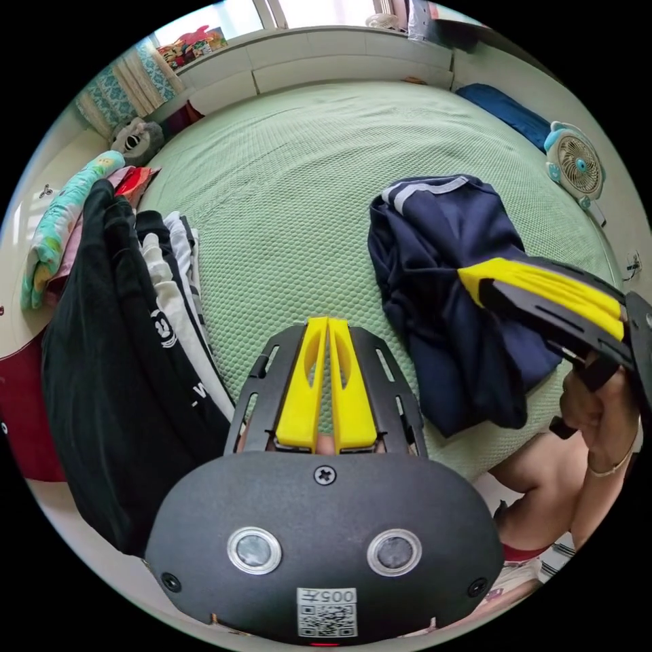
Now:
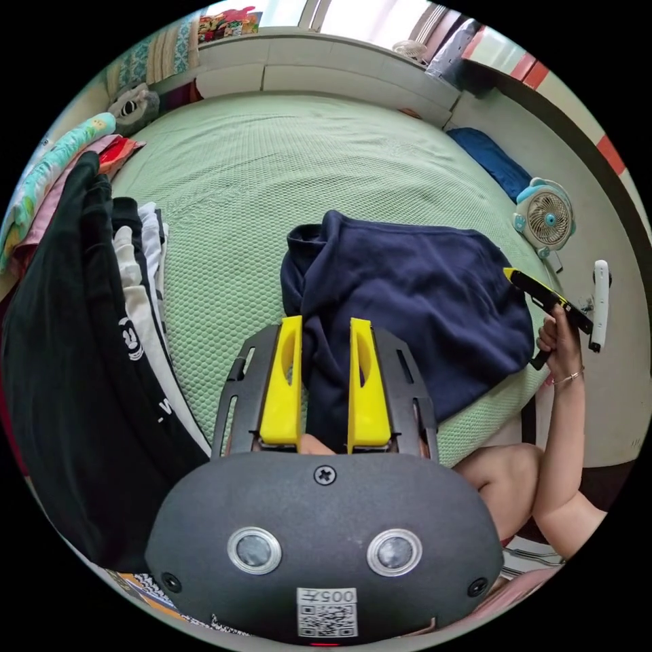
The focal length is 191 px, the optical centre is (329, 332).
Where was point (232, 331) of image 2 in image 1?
[267, 314]
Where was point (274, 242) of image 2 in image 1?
[299, 222]
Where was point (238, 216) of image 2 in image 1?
[260, 207]
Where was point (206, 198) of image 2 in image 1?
[228, 198]
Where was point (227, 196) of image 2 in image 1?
[247, 191]
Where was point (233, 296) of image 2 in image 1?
[265, 280]
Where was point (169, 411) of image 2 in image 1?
[203, 395]
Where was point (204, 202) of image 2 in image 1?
[226, 202]
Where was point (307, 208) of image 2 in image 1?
[327, 184]
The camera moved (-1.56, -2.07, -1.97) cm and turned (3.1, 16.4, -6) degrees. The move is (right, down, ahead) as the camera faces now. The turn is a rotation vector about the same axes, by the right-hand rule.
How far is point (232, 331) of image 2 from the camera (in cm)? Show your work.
Same point in image 1: (267, 314)
Lens distortion: too large to triangulate
Depth by eye: about 21.9 cm
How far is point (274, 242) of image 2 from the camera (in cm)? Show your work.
Same point in image 1: (299, 222)
Lens distortion: too large to triangulate
Depth by eye: about 25.7 cm
